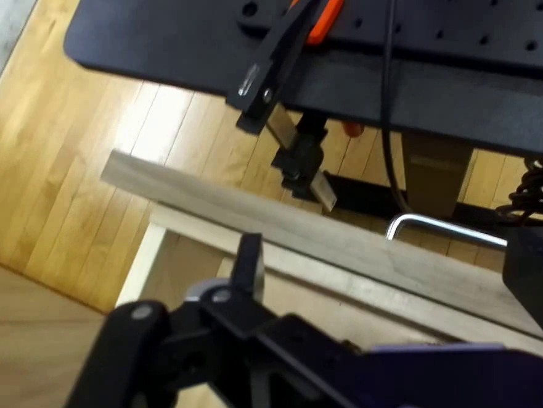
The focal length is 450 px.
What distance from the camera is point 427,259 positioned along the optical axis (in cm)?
20.6

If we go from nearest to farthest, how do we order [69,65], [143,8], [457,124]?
1. [457,124]
2. [143,8]
3. [69,65]

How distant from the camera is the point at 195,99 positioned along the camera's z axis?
126.3cm

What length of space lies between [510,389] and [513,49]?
0.736 feet

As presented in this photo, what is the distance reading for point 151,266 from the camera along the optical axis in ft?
0.879

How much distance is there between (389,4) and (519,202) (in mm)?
193

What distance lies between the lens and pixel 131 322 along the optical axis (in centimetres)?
10.5

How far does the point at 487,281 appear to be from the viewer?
196mm

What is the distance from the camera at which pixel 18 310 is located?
89.8 centimetres

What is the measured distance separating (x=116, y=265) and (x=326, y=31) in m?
1.063

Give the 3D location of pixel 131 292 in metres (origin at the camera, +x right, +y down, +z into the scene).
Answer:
(-0.081, 0.051, 0.269)

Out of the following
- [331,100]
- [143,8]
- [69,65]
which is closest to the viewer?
[331,100]

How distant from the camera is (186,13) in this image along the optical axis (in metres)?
0.337

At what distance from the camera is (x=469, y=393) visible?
0.262ft

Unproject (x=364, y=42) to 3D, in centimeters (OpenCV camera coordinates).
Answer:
(5.8, -10.0, 27.4)

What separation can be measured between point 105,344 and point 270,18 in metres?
0.255

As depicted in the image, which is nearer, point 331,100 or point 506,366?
point 506,366

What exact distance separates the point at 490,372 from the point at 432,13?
239 millimetres

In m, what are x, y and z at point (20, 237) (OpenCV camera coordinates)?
(-0.707, 0.093, 1.321)

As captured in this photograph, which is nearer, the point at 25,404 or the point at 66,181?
the point at 25,404

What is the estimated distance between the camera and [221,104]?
1.234 metres

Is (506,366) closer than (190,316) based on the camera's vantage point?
Yes

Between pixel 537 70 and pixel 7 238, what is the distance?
1.424m
